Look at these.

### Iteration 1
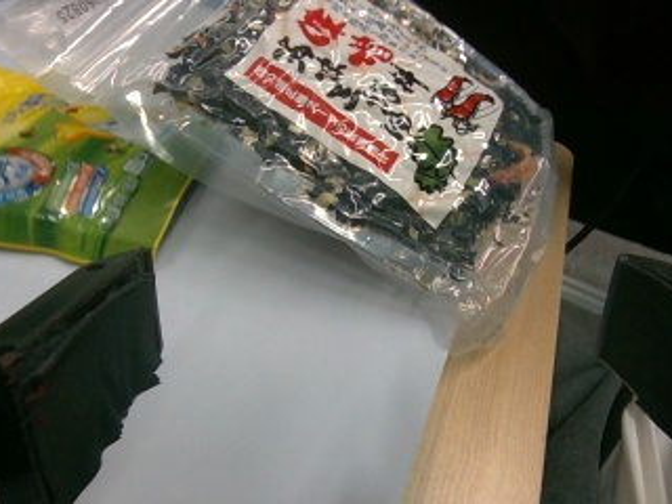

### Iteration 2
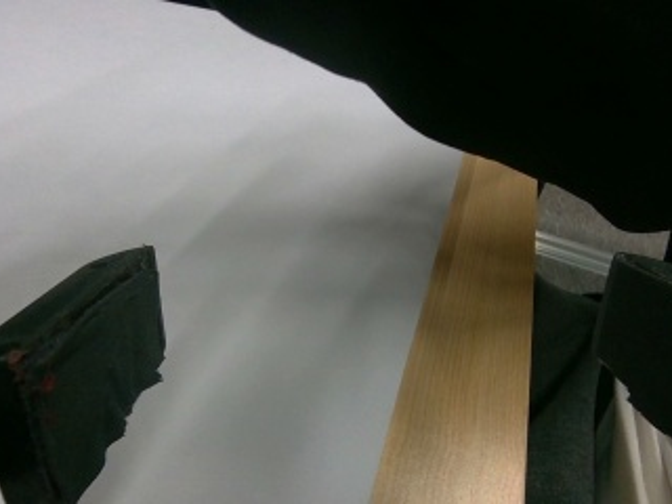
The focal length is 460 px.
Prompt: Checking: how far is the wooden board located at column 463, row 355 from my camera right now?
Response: About 20.5 cm.

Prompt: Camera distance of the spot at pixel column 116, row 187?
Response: Roughly 24.1 cm from the viewpoint.

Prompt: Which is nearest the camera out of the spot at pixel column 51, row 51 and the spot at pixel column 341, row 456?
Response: Going with the spot at pixel column 341, row 456.

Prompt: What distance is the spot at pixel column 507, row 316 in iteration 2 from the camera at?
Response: The depth is 22.6 cm.

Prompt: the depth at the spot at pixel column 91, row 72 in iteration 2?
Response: 34.4 cm, roughly.

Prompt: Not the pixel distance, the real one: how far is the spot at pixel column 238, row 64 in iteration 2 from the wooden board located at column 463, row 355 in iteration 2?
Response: ~30.2 cm

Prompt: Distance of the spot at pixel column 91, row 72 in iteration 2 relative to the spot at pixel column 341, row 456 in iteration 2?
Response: About 33.9 cm apart.

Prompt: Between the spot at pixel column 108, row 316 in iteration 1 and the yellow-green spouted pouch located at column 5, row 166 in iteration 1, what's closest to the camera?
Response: The spot at pixel column 108, row 316 in iteration 1 is the nearer one.

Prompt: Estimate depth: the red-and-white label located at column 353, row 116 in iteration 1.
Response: It's about 21.2 cm away.

